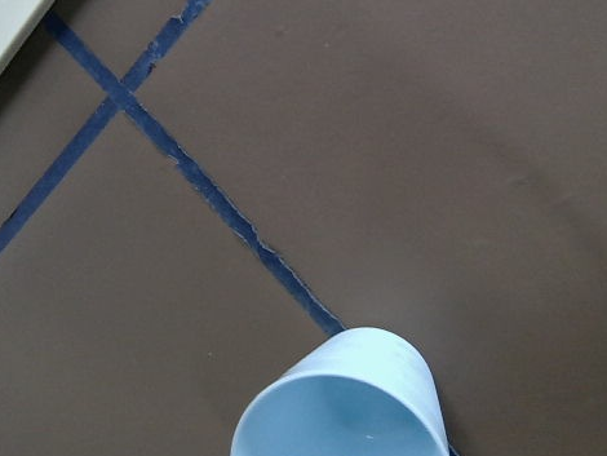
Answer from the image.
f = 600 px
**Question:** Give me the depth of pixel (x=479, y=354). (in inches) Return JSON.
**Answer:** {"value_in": 10.8}

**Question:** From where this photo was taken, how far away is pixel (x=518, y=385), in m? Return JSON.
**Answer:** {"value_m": 0.272}

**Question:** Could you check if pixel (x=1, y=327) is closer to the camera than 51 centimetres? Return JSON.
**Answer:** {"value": true}

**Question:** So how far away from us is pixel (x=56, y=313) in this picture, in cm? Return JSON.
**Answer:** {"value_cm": 32.8}

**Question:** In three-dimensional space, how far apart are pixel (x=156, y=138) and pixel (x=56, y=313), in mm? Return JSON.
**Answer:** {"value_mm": 115}

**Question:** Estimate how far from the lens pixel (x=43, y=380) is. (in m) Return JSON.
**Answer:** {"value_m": 0.336}

